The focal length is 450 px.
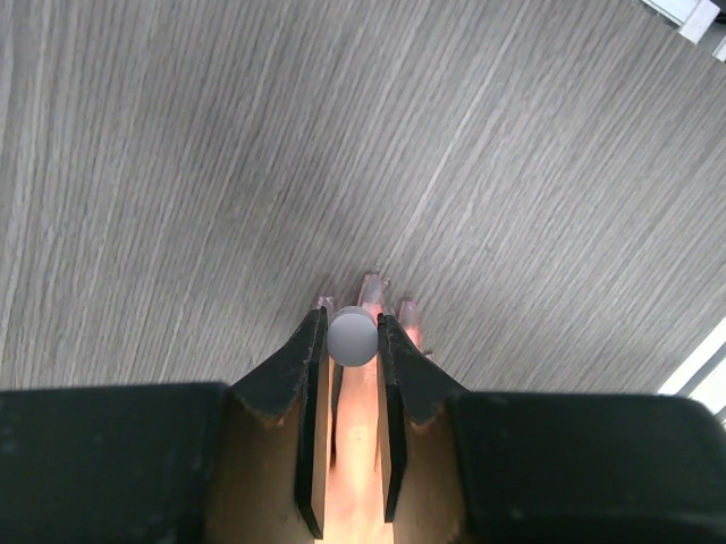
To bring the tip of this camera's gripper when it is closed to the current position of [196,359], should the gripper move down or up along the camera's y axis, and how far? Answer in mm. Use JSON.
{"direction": "down", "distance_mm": 21}

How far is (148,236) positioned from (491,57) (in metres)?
0.142

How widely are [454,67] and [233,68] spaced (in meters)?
0.075

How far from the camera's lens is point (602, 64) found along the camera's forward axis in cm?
15.4

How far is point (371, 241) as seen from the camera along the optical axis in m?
0.177

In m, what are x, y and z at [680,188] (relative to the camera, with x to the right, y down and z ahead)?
(0.125, -0.033, 0.174)

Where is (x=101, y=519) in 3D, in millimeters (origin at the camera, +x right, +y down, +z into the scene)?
(-17, 16, 28)

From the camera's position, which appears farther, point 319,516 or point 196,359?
point 196,359

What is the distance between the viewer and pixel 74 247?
171 millimetres

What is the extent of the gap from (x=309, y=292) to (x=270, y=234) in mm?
30

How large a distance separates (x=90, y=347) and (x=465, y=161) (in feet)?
0.573

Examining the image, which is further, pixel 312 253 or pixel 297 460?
pixel 312 253

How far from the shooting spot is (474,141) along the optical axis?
6.39 inches

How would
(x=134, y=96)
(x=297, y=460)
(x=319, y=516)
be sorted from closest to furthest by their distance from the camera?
(x=297, y=460), (x=319, y=516), (x=134, y=96)

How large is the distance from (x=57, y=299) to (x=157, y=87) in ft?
0.319

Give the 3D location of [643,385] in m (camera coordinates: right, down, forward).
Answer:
(0.137, 0.056, 0.215)

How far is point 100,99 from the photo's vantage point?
15.0 centimetres

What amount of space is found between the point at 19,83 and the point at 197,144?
0.194ft

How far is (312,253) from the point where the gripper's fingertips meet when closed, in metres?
0.042

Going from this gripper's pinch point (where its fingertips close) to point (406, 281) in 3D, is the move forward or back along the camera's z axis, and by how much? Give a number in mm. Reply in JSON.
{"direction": "forward", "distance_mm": 36}

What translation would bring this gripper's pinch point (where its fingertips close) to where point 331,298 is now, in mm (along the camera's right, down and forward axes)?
(-11, -7, 33)

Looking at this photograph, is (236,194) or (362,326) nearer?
(362,326)

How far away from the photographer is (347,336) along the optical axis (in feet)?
0.412

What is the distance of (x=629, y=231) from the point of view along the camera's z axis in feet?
0.593

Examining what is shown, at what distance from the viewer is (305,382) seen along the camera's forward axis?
0.087 m

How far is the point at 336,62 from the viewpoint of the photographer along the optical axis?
14.9cm

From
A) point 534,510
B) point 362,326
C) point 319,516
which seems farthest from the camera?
point 362,326
